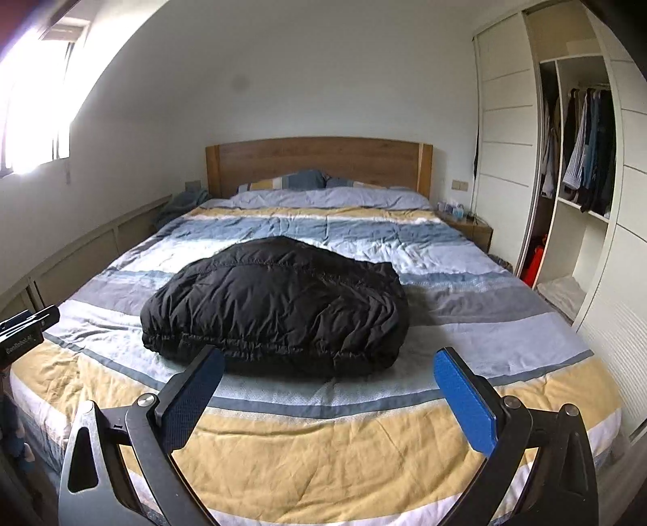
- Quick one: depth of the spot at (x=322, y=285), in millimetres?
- 445 mm.
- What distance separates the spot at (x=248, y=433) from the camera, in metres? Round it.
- 0.29 m.
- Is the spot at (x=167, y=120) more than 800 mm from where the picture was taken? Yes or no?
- Yes.
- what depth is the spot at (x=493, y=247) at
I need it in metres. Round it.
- 1.66 m.
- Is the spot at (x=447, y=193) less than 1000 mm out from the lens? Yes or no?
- No.
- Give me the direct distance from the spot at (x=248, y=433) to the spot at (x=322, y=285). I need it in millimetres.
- 279 mm.
